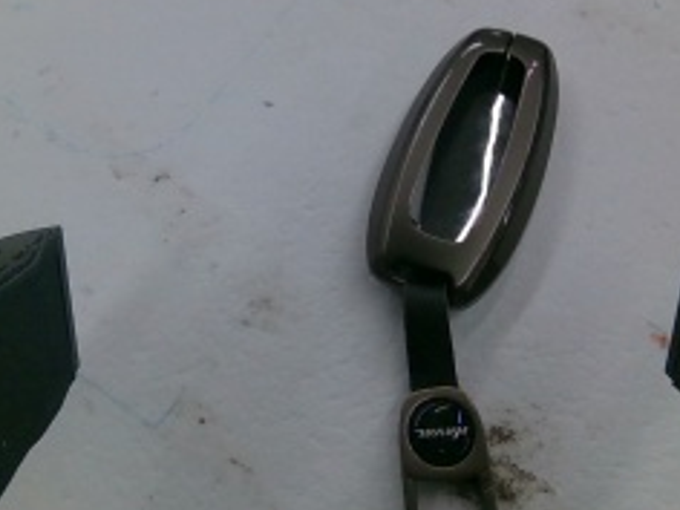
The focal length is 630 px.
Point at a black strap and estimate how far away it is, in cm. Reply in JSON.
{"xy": [427, 338], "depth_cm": 15.9}
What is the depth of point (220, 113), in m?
0.21
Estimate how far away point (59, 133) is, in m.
0.21
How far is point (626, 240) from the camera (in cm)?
17.5
